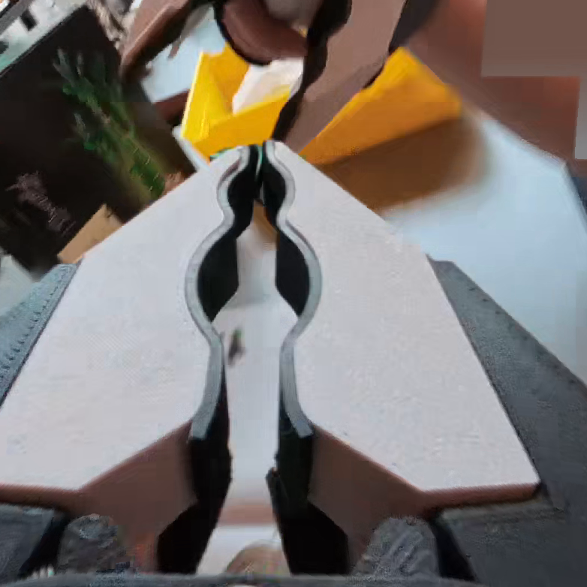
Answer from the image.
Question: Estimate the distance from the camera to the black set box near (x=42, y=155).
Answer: 491 mm

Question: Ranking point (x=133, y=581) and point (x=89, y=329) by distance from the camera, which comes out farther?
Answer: Point (x=89, y=329)

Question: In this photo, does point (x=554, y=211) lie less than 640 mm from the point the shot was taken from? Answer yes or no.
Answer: Yes

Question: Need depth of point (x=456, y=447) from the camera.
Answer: 73 mm

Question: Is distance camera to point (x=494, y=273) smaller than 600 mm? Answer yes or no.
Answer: Yes

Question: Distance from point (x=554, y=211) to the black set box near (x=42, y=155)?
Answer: 423 mm

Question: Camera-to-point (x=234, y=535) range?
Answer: 418 mm

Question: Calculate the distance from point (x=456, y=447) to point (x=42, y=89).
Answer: 508 mm

